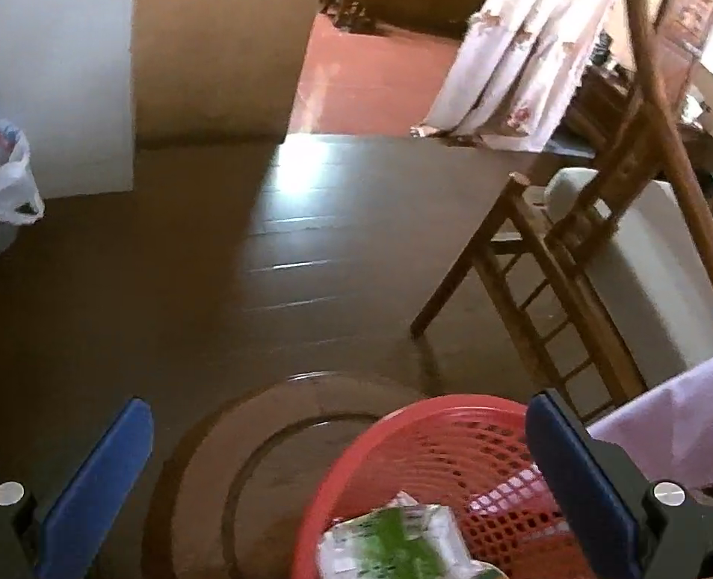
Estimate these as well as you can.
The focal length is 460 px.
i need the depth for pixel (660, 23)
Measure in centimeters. 54.0 cm
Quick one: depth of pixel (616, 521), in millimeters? 67 mm
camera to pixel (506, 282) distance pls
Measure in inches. 29.3 in
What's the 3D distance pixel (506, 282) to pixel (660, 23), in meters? 0.531 m
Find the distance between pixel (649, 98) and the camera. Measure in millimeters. 438 mm
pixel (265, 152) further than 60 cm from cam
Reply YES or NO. YES
